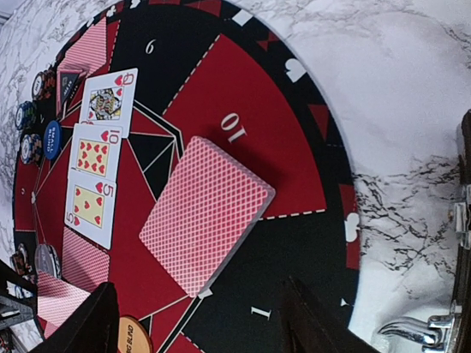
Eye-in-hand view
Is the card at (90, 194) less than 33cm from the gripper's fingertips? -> yes
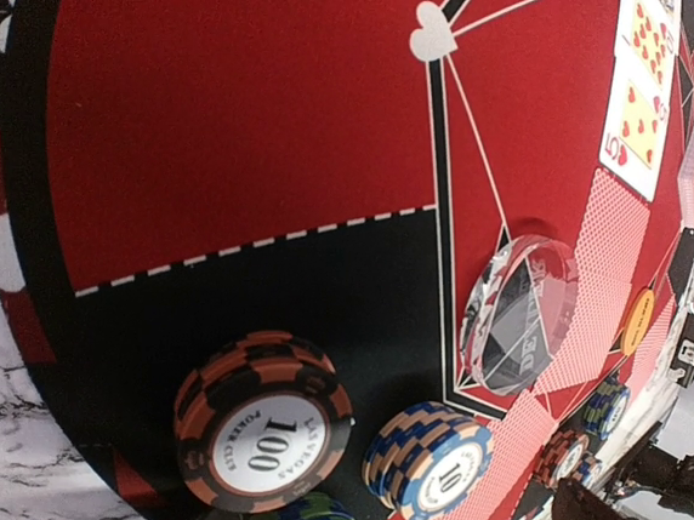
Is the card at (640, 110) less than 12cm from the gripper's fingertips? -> no
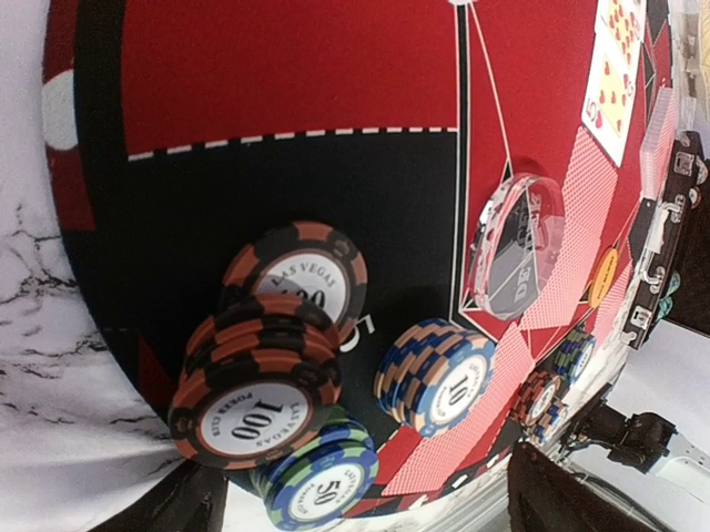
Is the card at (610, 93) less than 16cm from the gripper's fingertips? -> no
